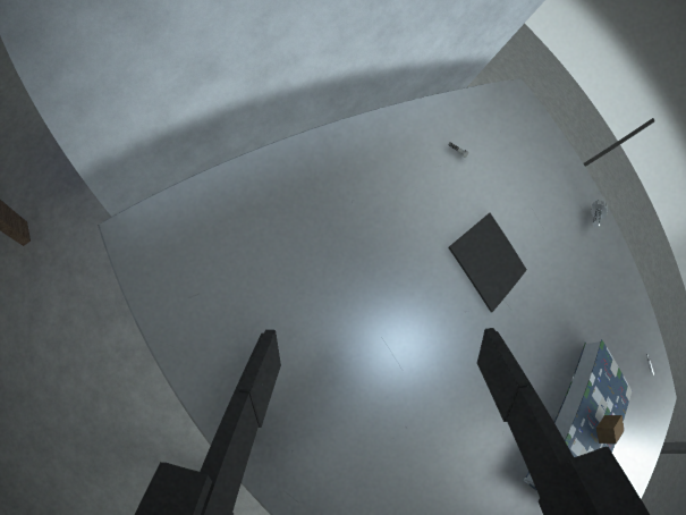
In which lateral direction, left or right, does the block at (610, 429) sit relative to the gripper?
Right.
Does the TCP fall short of the bolt at (599, 211) after 0.5m along its heading? Write 1 for yes and 0 for no.
0
tcp to the tile at (489, 261) along the approach axis, how far
Around 0.148m.
What is the depth gap between the gripper fingertips and the block at (610, 429), along the approach direction only?
Around 0.034m.
Exercise: find the lateral displacement from the fingertips to the tile at (489, 261).
Right 0.113m.
What two moves in the plane normal to the approach direction would put the TCP in line with the bolt at (599, 211)?
Right 0.353m / up 0.016m.
